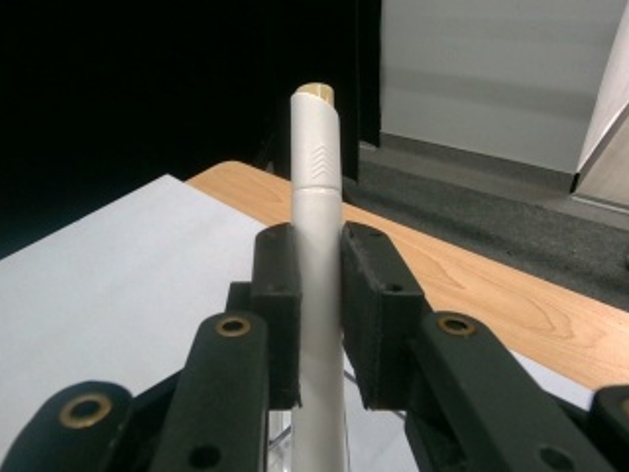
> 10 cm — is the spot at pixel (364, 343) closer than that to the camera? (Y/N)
Y
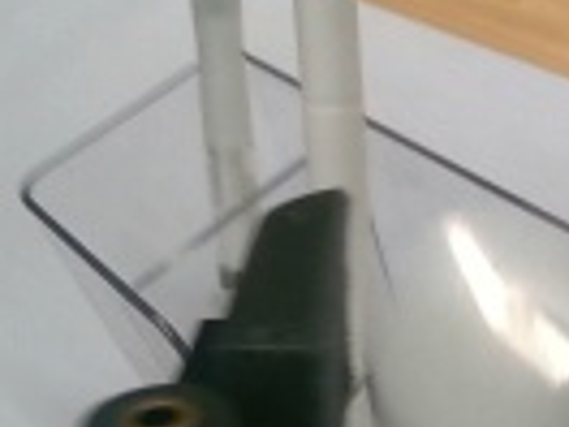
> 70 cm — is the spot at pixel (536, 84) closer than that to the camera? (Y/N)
Y
